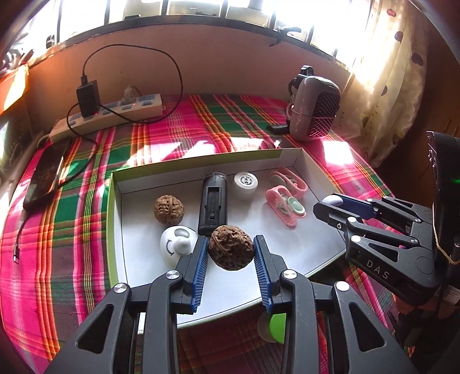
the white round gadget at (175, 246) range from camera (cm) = 12.8
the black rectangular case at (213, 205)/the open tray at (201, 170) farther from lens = open tray
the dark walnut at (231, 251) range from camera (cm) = 10.5
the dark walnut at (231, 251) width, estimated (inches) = 1.1
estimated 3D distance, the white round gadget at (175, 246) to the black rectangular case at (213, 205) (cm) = 5.3
